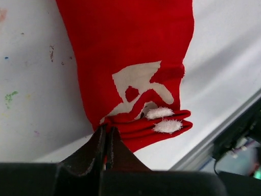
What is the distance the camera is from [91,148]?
9.7 cm

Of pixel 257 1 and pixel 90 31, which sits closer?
pixel 90 31

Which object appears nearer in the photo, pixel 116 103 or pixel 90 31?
pixel 90 31

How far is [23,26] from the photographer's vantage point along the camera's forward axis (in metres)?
0.09

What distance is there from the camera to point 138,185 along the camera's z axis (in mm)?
32

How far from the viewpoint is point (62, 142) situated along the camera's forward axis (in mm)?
134

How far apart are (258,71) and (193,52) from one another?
0.547ft

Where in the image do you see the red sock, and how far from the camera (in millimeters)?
[128, 44], 118 millimeters

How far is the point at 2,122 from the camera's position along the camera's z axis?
102 millimetres

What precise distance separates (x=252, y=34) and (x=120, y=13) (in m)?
0.18

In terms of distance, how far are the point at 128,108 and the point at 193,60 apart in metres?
0.08

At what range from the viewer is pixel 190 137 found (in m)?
0.26

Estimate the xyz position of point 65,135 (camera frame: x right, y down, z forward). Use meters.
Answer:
(-0.045, 0.025, 0.133)

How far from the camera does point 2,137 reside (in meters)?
0.11

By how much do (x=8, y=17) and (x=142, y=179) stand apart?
8.8 cm

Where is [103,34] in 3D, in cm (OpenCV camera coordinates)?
(-1.4, -3.4, 10.8)

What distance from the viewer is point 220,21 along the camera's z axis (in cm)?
17.8

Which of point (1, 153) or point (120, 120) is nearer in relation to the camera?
point (1, 153)
